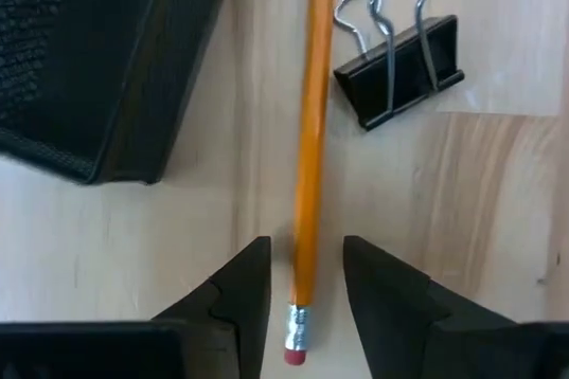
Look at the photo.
**Question:** distance from fingertips to the orange pencil near (320, 15)?
a) 37mm b) 73mm c) 52mm
**Answer:** b

**Question:** Up or down from the gripper's aim in the wrist cam: how far to the binder clip near (399, 72)?
a) up 54mm b) down 54mm
**Answer:** a

**Question:** Tell me how much farther the gripper must advance to line up with the binder clip near (399, 72).
**Answer:** 10mm

**Question:** With respect to the gripper, is the binder clip near (399, 72) located on the left or on the right?
a) right b) left
**Answer:** a

